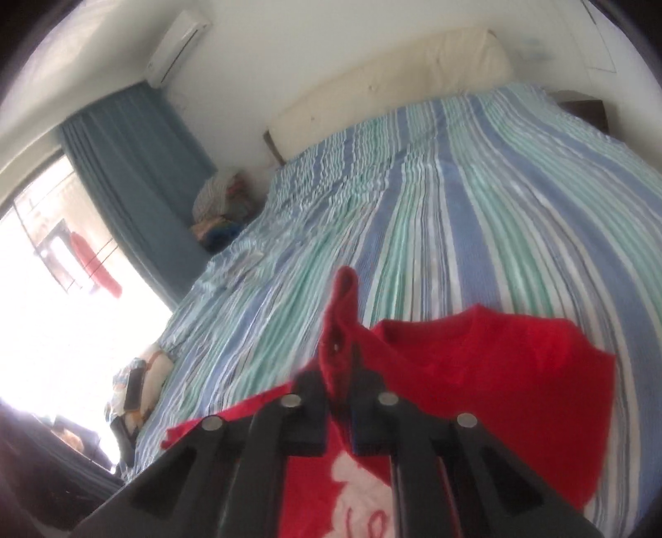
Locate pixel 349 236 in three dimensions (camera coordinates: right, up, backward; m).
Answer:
(0.040, 0.117, -0.620)

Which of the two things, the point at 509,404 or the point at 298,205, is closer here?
the point at 509,404

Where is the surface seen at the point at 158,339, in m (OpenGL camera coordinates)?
(-0.763, -0.241, -0.911)

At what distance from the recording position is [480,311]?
0.813 ft

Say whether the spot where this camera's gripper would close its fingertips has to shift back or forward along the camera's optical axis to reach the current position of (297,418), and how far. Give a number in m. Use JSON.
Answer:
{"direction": "back", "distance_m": 0.052}

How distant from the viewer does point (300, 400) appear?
82 millimetres

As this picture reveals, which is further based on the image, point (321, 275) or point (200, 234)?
point (200, 234)

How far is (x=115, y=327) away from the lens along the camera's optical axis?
200.7 centimetres

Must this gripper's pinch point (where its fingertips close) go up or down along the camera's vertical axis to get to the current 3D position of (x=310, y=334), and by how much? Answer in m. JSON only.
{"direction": "down", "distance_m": 0.047}

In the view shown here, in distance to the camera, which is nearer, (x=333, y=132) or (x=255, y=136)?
(x=333, y=132)

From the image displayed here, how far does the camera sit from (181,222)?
1.739 meters

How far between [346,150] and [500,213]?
1.040m

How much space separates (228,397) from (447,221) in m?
0.514

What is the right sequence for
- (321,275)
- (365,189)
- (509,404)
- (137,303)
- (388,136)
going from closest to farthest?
(509,404) < (321,275) < (365,189) < (388,136) < (137,303)

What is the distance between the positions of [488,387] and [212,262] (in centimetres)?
126.8

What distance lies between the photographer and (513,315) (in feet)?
0.730

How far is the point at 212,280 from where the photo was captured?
3.422ft

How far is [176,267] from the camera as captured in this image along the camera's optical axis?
1.669 m

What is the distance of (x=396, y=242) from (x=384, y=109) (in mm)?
1093

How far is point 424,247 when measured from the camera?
1.368 ft

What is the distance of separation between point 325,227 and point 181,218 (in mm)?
1733

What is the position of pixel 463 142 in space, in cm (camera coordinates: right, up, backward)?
(45.6, 49.4, -71.3)

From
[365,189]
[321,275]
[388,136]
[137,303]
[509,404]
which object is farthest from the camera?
[137,303]

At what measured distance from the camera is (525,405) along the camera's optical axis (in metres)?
0.158

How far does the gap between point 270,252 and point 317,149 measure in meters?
0.861

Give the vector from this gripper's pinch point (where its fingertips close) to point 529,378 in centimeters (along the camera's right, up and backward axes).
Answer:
(17.9, -5.0, -4.3)

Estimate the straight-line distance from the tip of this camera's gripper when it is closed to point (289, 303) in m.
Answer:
0.413
